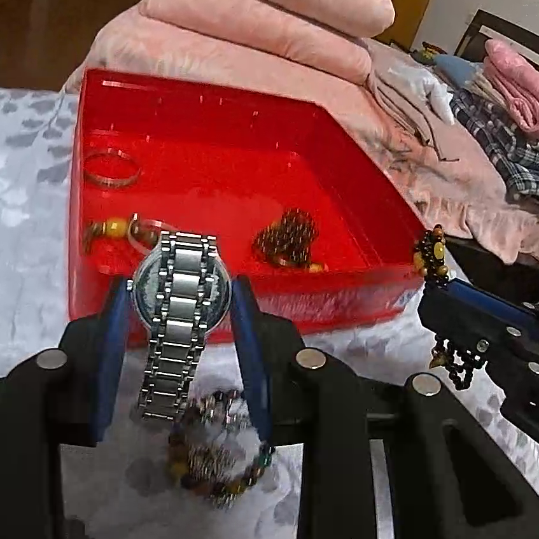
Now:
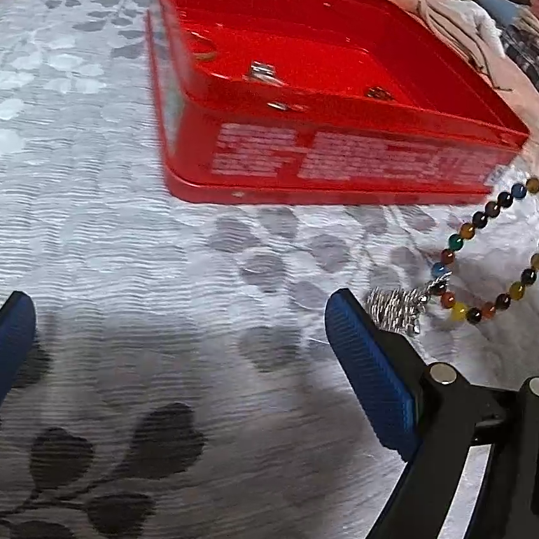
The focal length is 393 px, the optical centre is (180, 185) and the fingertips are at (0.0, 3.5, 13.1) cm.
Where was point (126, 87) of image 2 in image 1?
[46, 219]
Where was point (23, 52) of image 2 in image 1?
out of view
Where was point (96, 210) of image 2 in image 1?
[11, 353]
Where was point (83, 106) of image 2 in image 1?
[6, 241]
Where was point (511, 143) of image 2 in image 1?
[416, 275]
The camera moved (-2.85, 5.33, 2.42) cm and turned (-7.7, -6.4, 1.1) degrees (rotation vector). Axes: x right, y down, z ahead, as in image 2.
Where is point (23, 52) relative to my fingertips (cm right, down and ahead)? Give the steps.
Match in image 1: out of view, so can't triangulate
Depth ≈ 26.4 cm
Right of the camera ≈ -11.7 cm
Down from the camera ≈ -9.9 cm
Offset = (right, down, depth) - fingertips = (-11.7, -9.9, 26.4) - (0.0, 3.5, 13.1) = (-11.7, -13.4, 13.3) cm
Would the fingertips close on that exact spot? no
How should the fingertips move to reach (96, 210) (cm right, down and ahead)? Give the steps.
Match in image 1: (11, 353)
Lens distortion: too large to triangulate
Depth ≈ 17.3 cm
Right of the camera = (x - centre x) · depth / focal length = (96 - 180) · 17.3 / 393 = -3.7 cm
Down from the camera = (y - centre y) · depth / focal length = (210 - 185) · 17.3 / 393 = 1.1 cm
Offset = (right, down, depth) - fingertips = (-3.7, 1.1, 17.3) - (0.0, 3.5, 13.1) = (-3.7, -2.4, 4.2) cm
Would the fingertips close on that exact spot? no
